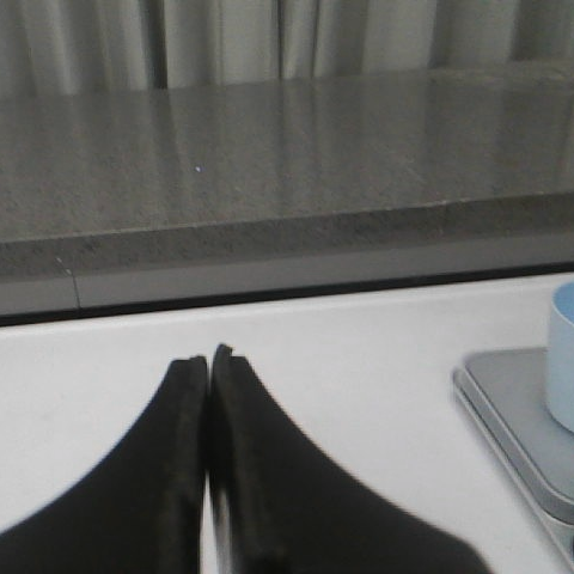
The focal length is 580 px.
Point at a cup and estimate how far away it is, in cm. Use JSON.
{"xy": [567, 389], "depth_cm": 37.3}
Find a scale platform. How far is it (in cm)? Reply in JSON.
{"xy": [500, 385], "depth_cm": 42.8}
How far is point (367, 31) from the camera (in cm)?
115.5
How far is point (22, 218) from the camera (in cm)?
60.3
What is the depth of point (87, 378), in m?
0.523
